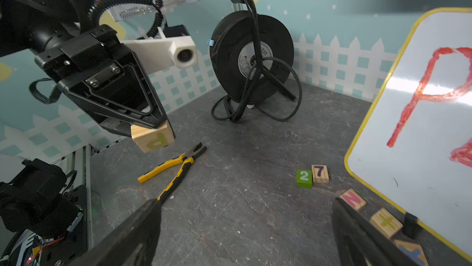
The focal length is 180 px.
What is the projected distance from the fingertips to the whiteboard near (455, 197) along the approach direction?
4.1 in
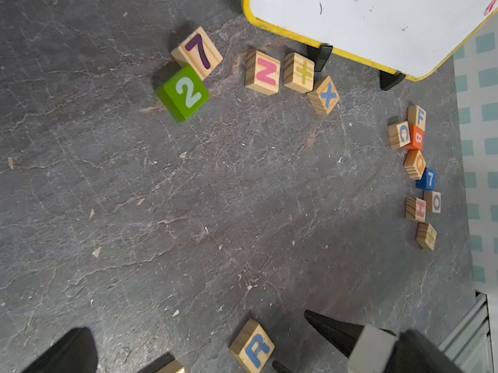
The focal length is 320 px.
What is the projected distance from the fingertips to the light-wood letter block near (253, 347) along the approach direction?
4.7 in
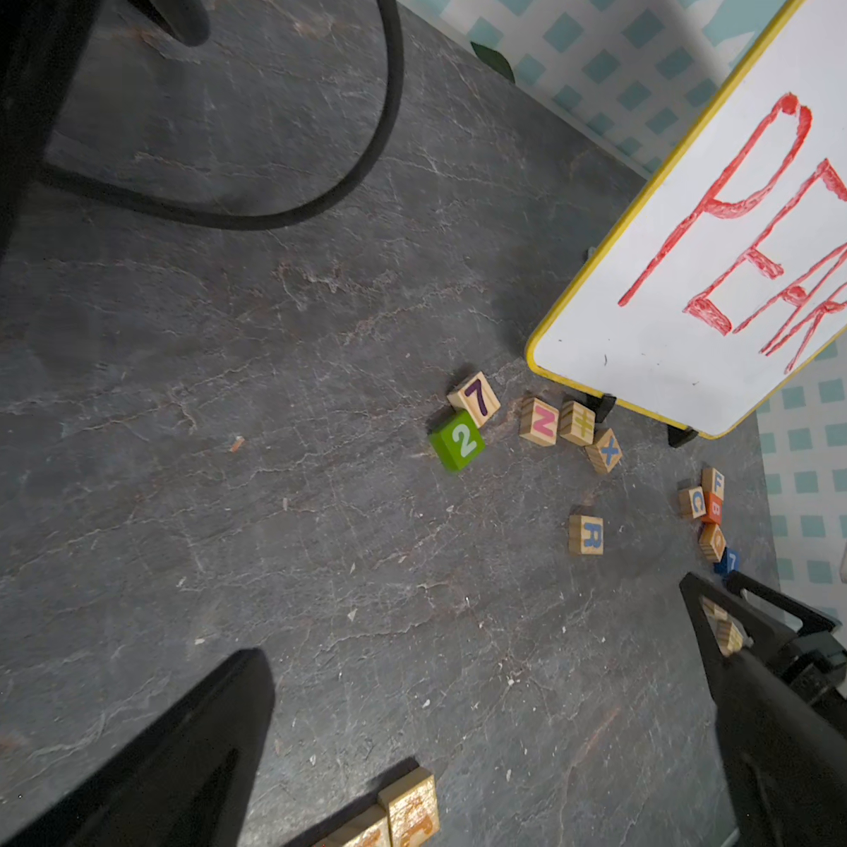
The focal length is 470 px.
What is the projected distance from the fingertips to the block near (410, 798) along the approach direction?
3.3 in
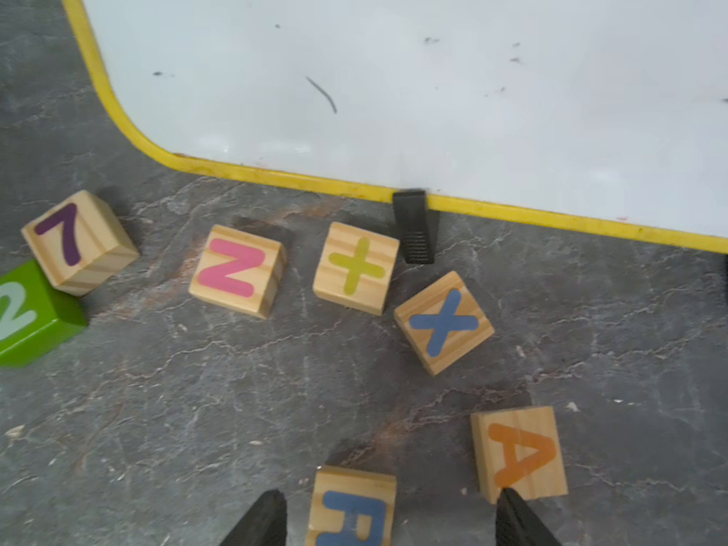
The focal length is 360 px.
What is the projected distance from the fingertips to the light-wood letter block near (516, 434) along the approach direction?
1.6 in
